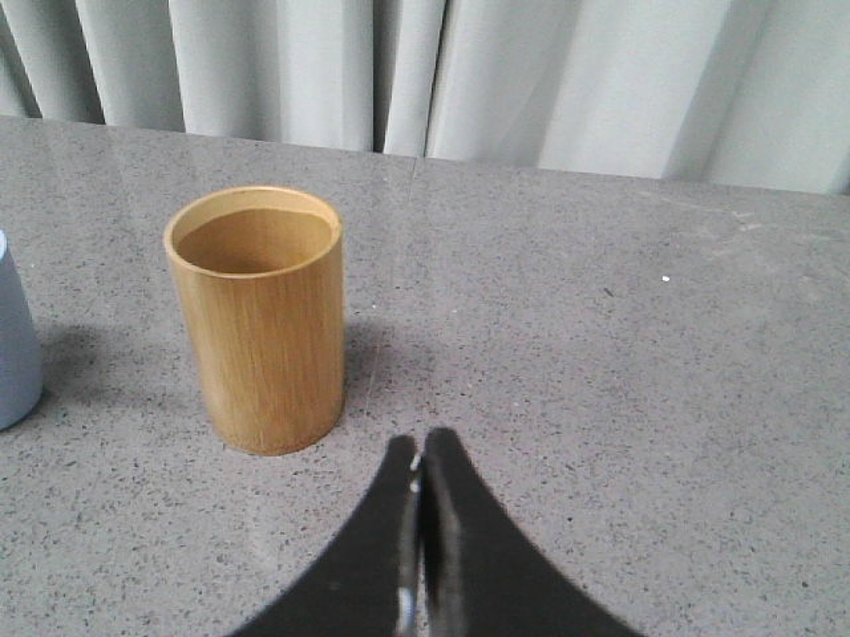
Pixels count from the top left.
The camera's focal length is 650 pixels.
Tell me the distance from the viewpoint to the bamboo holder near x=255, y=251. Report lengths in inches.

14.1

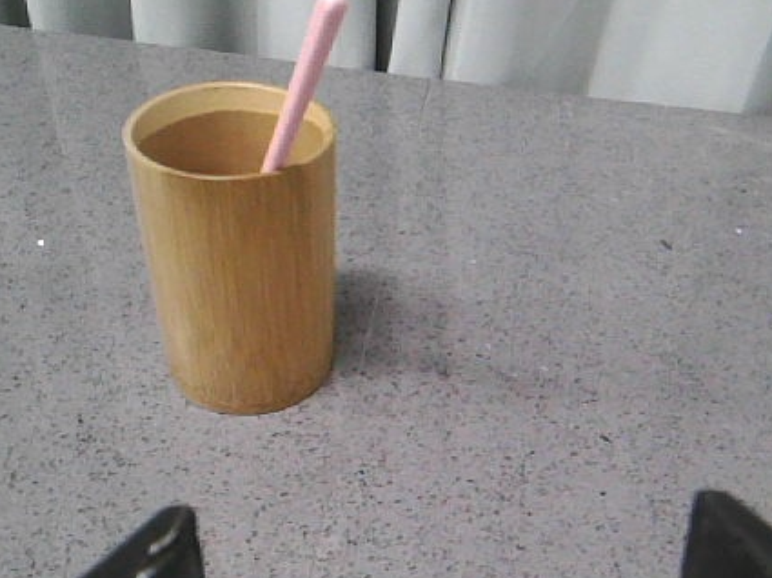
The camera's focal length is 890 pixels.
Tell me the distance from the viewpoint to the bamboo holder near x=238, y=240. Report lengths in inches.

13.6

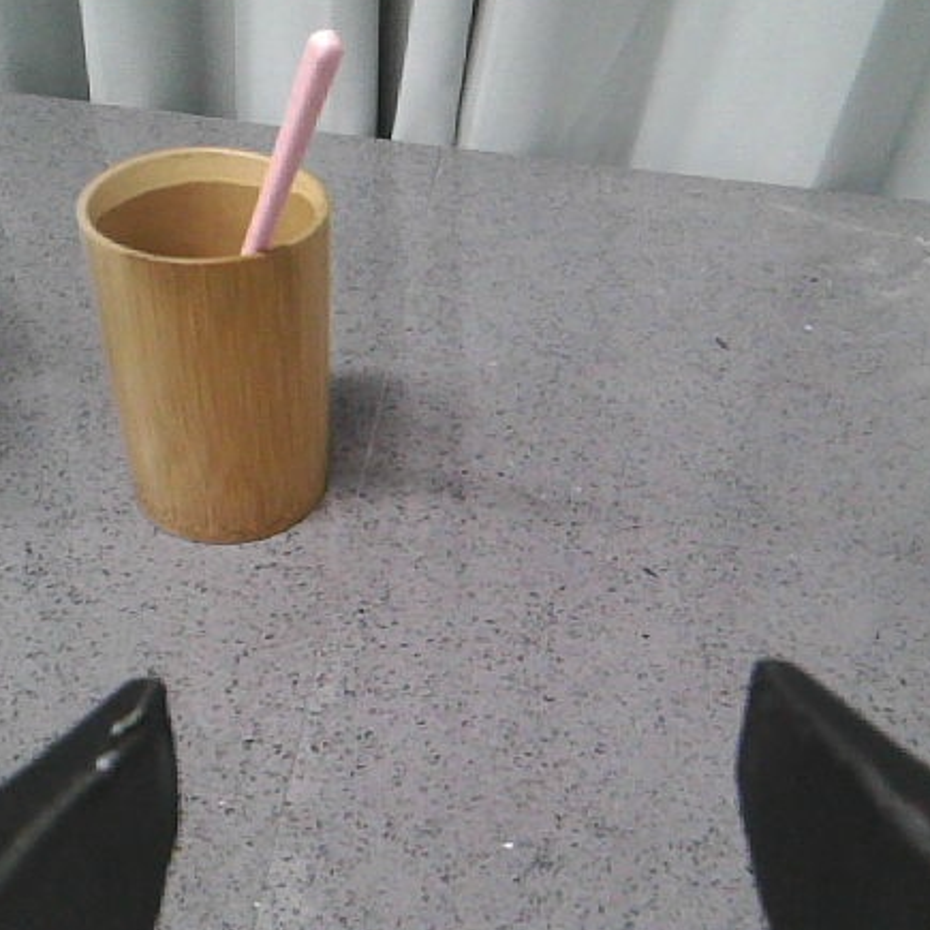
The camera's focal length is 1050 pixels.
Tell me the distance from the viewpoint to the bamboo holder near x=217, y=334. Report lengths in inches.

13.5

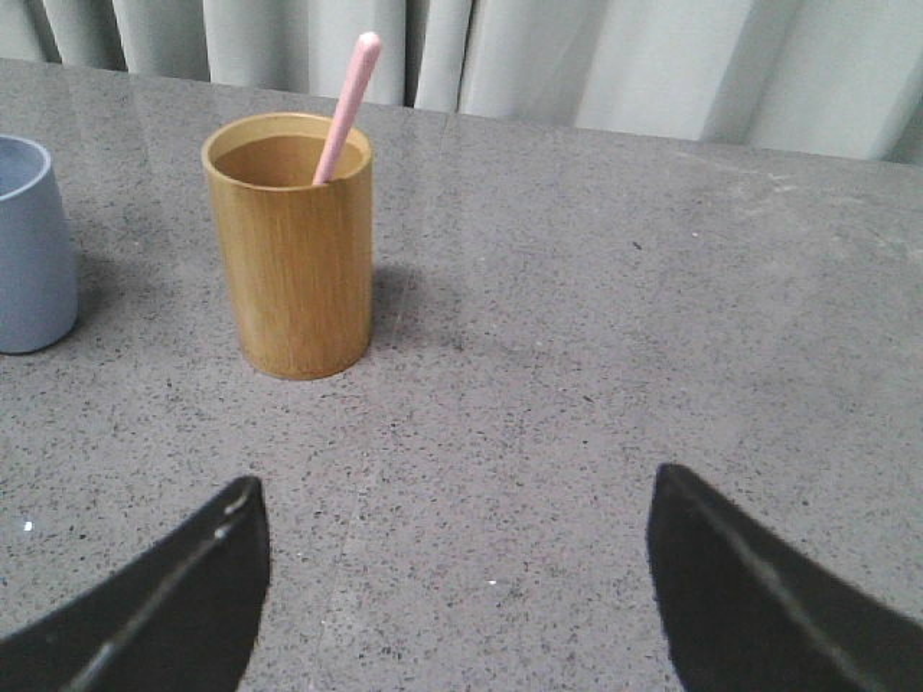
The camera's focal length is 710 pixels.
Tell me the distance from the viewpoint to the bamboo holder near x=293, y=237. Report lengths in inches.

13.4

